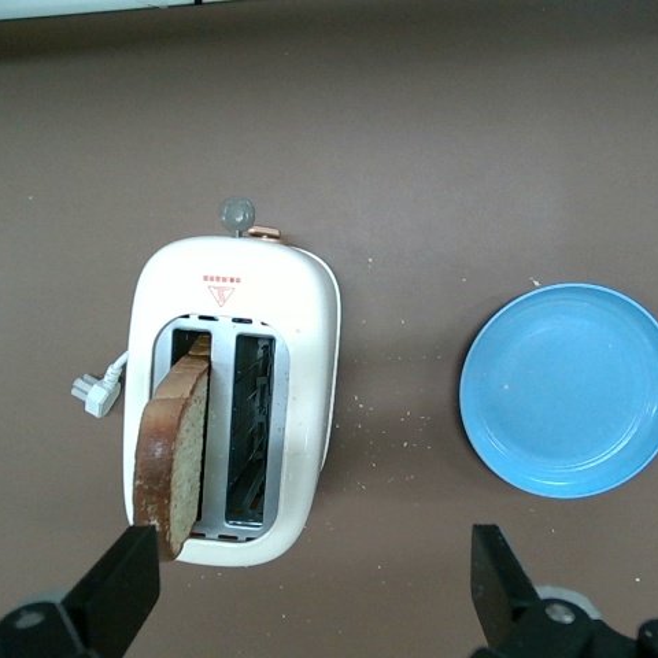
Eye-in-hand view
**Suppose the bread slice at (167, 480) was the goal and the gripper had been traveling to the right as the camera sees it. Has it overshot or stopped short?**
overshot

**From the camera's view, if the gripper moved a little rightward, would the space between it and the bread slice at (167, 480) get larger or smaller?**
larger

